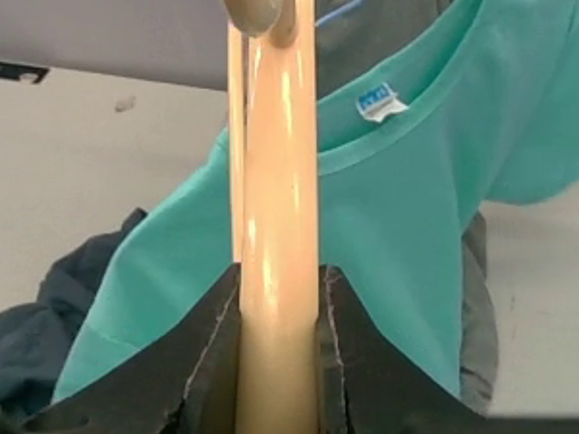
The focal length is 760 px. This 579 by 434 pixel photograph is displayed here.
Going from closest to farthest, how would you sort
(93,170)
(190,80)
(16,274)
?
1. (16,274)
2. (93,170)
3. (190,80)

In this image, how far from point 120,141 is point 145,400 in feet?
3.087

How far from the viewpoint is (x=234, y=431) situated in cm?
10.2

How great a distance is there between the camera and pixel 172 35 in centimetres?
99.1

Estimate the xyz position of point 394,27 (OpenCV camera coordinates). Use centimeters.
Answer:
(9.1, -16.3, 64.3)

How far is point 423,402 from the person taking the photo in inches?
3.28

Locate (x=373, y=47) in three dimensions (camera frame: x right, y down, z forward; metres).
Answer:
(0.069, -0.139, 0.614)

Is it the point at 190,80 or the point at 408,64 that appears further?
the point at 190,80

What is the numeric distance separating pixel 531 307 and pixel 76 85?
0.696 m

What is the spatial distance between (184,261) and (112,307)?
1.85 inches

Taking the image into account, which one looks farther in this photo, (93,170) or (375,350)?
(93,170)

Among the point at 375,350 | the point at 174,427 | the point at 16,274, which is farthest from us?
the point at 16,274

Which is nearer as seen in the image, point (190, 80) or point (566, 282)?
point (566, 282)

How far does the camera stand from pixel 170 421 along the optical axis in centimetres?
7.4

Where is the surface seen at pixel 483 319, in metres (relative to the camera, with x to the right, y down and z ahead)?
(0.188, 0.099, 0.727)

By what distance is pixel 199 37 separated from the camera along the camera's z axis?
3.207ft

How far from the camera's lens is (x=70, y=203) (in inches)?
37.07

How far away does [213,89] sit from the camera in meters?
1.035

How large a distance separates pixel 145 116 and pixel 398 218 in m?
0.571

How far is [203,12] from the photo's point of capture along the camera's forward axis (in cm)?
94.0

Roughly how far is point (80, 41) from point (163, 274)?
721 millimetres

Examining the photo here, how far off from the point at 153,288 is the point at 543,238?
503 mm

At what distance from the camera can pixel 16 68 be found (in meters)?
1.128
